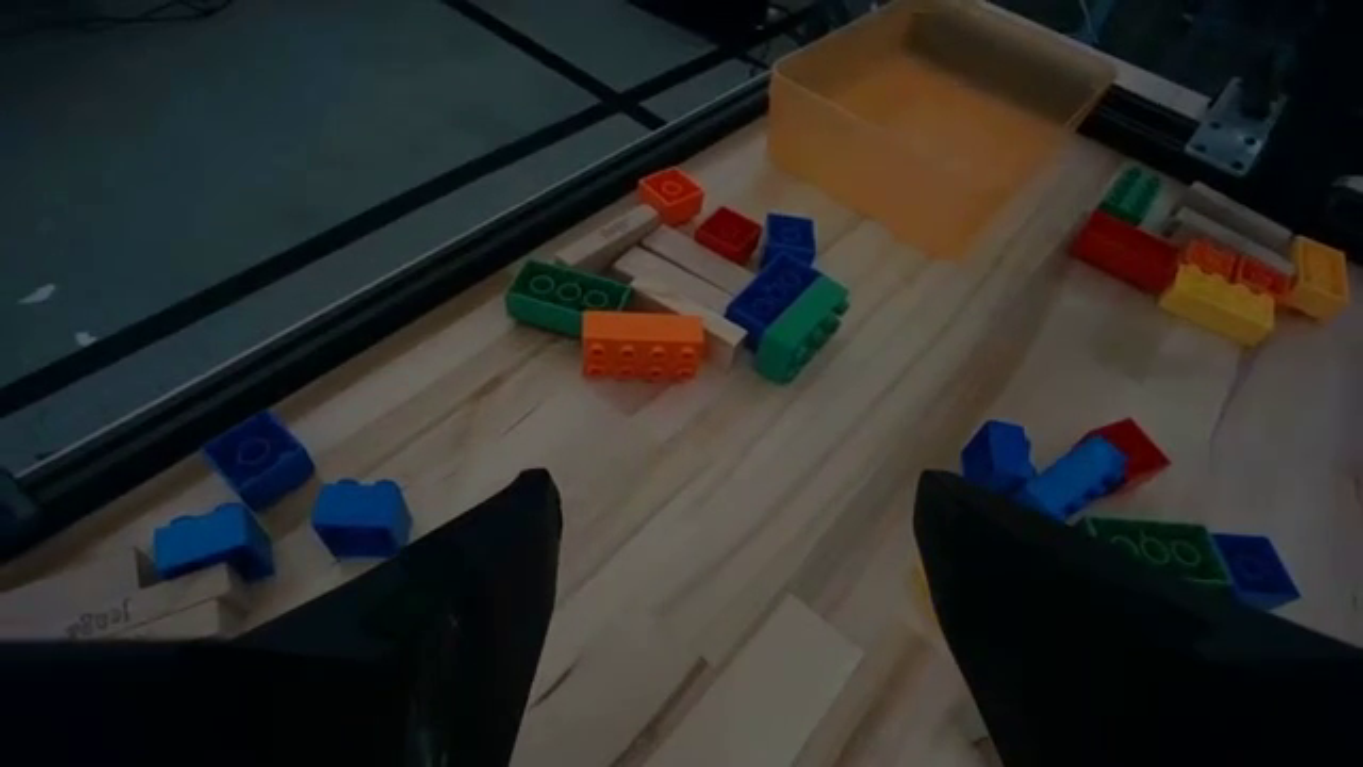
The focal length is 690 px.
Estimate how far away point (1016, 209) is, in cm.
53.2
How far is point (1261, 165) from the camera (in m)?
0.544
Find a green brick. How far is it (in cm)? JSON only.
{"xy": [556, 290], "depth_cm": 40.1}
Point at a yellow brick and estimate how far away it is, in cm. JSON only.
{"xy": [1232, 309], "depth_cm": 45.3}
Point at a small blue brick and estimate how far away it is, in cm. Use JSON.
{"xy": [209, 540], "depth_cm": 27.1}
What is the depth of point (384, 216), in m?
1.677
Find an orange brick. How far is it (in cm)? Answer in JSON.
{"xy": [642, 344], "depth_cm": 36.3}
